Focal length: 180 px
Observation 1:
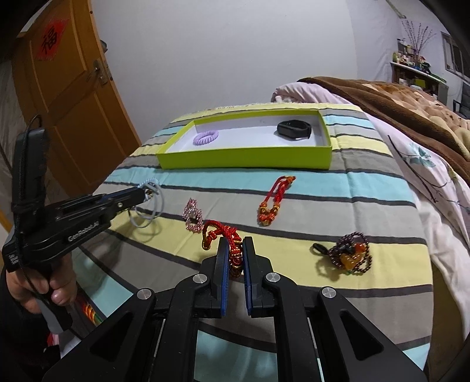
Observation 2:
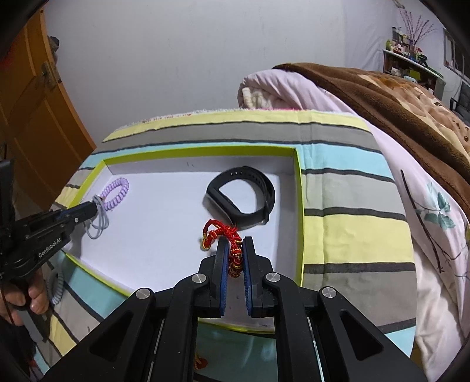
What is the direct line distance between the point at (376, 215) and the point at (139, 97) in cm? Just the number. 132.0
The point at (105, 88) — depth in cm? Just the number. 81.0
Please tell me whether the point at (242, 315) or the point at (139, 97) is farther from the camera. point at (139, 97)
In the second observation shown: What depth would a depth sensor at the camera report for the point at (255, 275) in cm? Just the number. 7.9
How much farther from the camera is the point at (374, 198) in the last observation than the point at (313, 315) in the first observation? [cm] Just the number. 8.2
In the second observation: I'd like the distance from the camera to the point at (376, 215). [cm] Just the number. 12.9
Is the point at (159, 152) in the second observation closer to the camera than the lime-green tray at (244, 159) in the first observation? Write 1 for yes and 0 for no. 1
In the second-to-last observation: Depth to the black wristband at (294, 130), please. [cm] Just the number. 27.2
